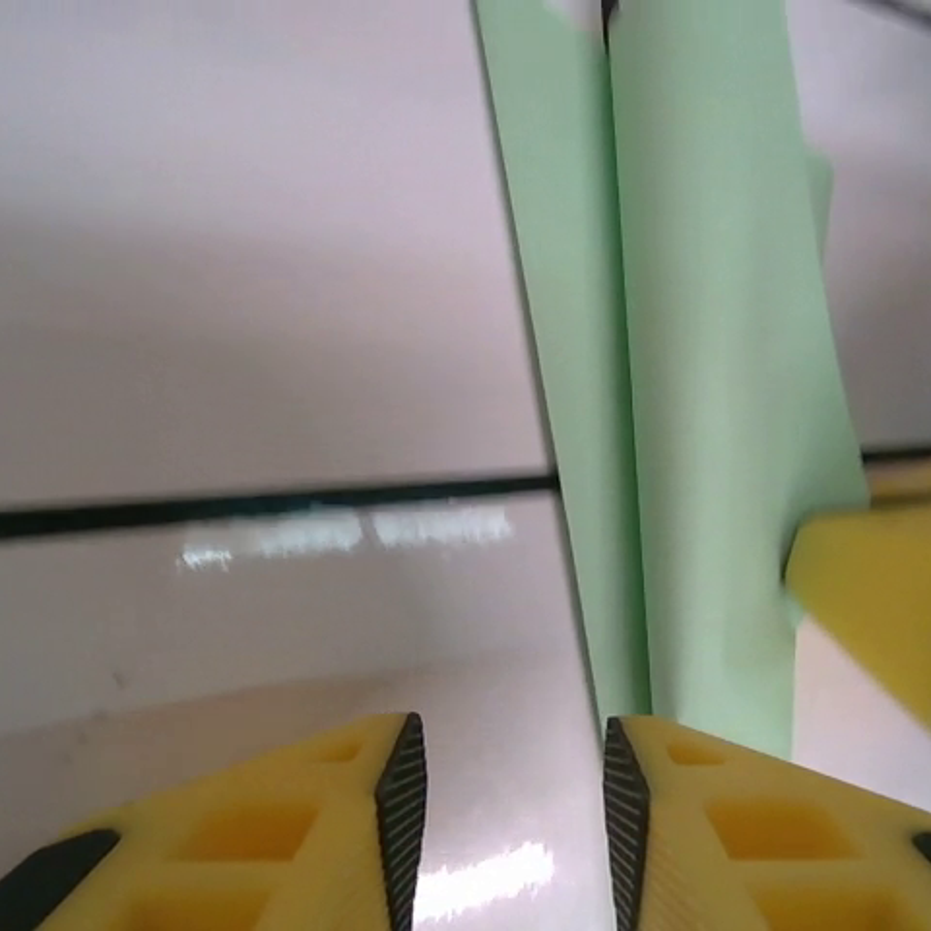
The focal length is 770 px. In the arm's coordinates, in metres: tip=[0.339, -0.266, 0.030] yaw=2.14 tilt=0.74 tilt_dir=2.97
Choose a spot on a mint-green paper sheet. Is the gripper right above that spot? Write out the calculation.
Mint-green paper sheet: pixel (670, 198)
Where the gripper would land: (442, 713)
Offset right in the image: about 0.033 m
Offset up in the image: about 0.079 m
Image right, in the arm's axes = (cos(yaw), sin(yaw)) = (cos(2.14), sin(2.14)) = (-0.539, 0.842)
Image up, in the arm's axes = (-sin(yaw), cos(yaw)) = (-0.842, -0.539)
Move = offset right * image right + offset up * image up = 0.033 * (-0.539, 0.842) + 0.079 * (-0.842, -0.539) = (-0.084, -0.015) m
Goal = tip + move = (0.339, -0.266) + (-0.084, -0.015) = (0.255, -0.281) m
Length of the move = sqrt((-0.084)^2 + (-0.015)^2) = 0.085 m
Lined up (within 0.02 m)? 0.085 >= 0.02, so no
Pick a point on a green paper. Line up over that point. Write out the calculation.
Green paper: pixel (743, 427)
Where the gripper would land: (442, 713)
Offset right in the image: about 0.048 m
Offset up in the image: about 0.043 m
Image right, in the arm's axes = (cos(yaw), sin(yaw)) = (cos(2.14), sin(2.14)) = (-0.539, 0.842)
Image up, in the arm's axes = (-sin(yaw), cos(yaw)) = (-0.842, -0.539)
Move = offset right * image right + offset up * image up = 0.048 * (-0.539, 0.842) + 0.043 * (-0.842, -0.539) = (-0.062, 0.017) m
Goal = tip + move = (0.339, -0.266) + (-0.062, 0.017) = (0.277, -0.249) m
Length of the move = sqrt((-0.062)^2 + 0.017^2) = 0.064 m
Lined up before moving (within 0.02 m)? 0.064 >= 0.02, so no
